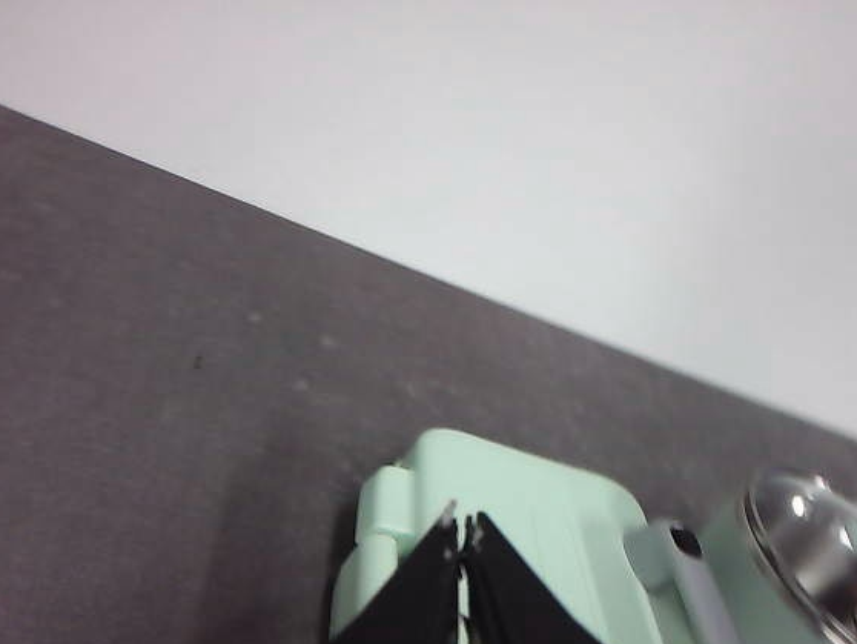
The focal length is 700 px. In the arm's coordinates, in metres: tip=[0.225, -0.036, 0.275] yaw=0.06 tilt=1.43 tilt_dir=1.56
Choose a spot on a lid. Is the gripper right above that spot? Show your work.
Lid: pixel (848, 561)
Going straight down, the gripper lands: below the picture
Gap right in the picture ≈ 0.292 m
Gap up in the picture ≈ 0.207 m
Picture right, in the arm's axes = (cos(yaw), sin(yaw)) = (cos(0.06), sin(0.06)) = (0.998, 0.060)
Picture up, in the arm's axes = (-sin(yaw), cos(yaw)) = (-0.060, 0.998)
Move = gap right × picture right + gap up × picture up = 0.292 × (0.998, 0.060) + 0.207 × (-0.060, 0.998) = (0.279, 0.224) m
New position = tip + move = (0.225, -0.036) + (0.279, 0.224) = (0.504, 0.188) m
Length of the move = √(0.279² + 0.224²) = 0.358 m
Lined up (within 0.02 m)? 0.358 ≥ 0.02, so no
